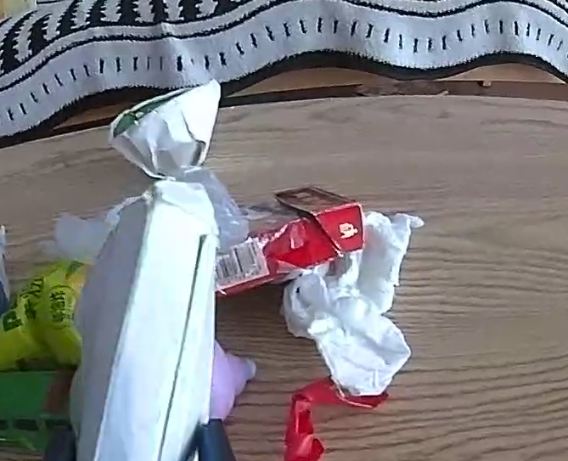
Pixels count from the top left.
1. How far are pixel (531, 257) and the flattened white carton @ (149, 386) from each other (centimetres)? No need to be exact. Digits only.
24
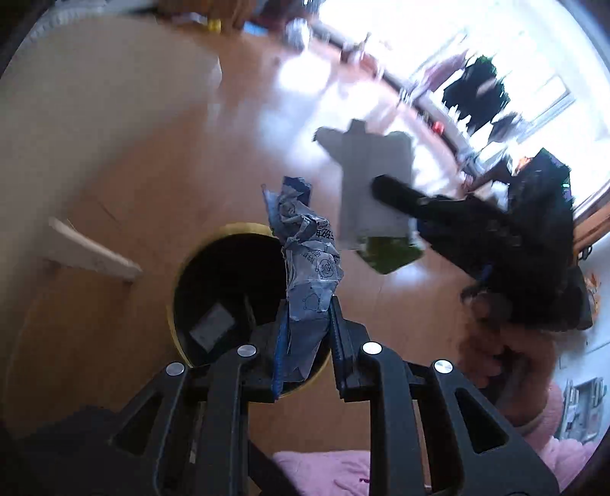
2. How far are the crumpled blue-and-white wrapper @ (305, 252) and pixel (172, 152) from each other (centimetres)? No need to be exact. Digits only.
70
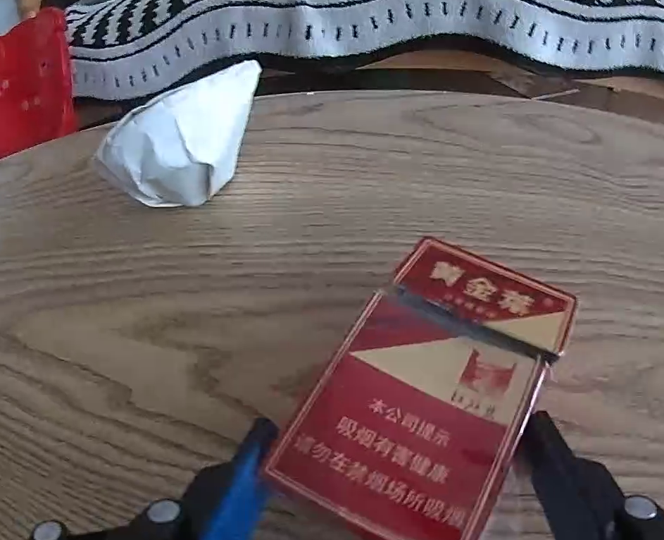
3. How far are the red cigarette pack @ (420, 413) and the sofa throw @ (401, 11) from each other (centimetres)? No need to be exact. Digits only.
71
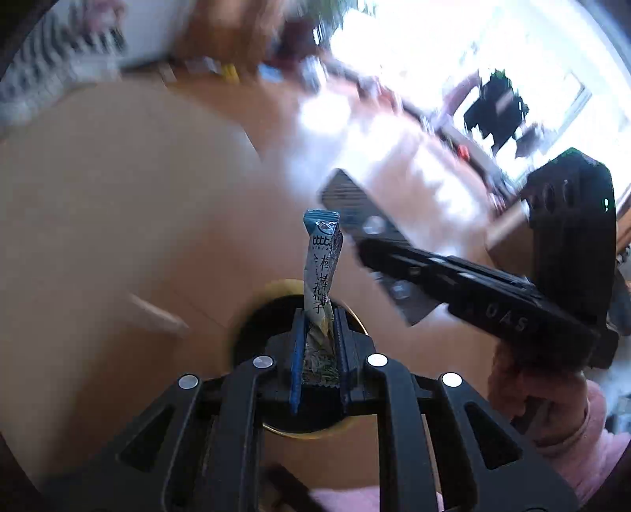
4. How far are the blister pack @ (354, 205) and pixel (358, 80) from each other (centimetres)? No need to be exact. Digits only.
290
